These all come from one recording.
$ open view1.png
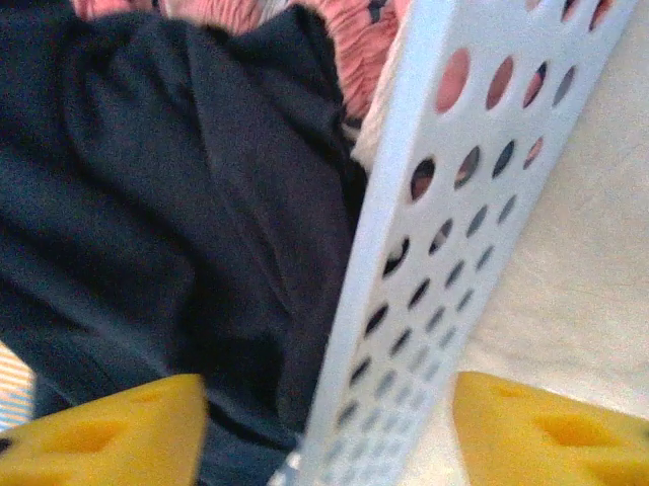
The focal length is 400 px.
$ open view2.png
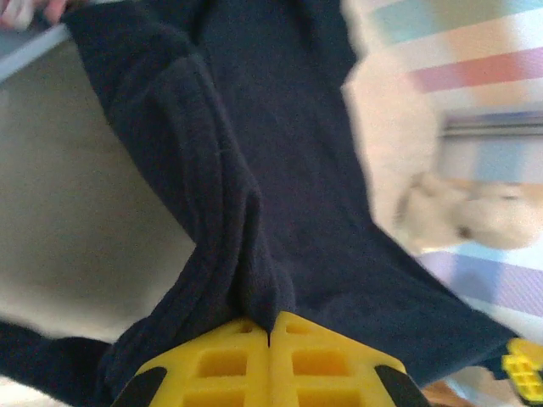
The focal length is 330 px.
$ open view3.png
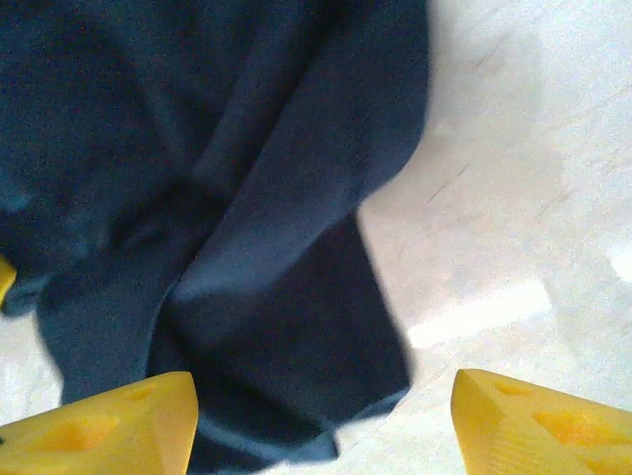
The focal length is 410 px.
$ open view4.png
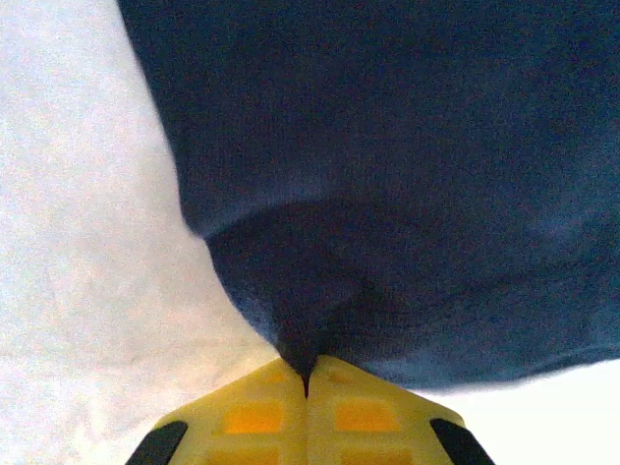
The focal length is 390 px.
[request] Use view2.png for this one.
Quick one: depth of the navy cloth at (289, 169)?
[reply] Around 39.2 cm
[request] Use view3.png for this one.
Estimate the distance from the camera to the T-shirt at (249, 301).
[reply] Around 16.5 cm
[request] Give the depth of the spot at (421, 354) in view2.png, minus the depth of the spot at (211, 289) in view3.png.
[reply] 20.1 cm
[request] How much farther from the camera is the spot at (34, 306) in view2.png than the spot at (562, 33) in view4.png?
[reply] 17.0 cm
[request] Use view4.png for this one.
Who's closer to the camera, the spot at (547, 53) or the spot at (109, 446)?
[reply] The spot at (547, 53)
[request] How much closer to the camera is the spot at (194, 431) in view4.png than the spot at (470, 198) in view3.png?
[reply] 8.3 cm
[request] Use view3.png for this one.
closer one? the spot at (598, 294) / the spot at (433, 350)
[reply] The spot at (598, 294)
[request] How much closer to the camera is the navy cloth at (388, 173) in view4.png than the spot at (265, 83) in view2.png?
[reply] 28.3 cm
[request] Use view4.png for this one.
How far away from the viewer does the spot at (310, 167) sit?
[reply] Around 7.5 cm
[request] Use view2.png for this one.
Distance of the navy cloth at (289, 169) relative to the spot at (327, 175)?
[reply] Around 7.2 cm
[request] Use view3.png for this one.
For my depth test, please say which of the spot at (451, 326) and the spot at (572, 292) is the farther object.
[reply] The spot at (451, 326)
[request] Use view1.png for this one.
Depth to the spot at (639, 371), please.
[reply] Around 10.4 cm
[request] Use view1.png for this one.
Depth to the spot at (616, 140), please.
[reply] Around 9.6 cm
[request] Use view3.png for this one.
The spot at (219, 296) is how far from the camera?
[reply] Around 16.1 cm
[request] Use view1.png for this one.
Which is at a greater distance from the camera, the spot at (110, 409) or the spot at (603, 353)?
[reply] The spot at (603, 353)
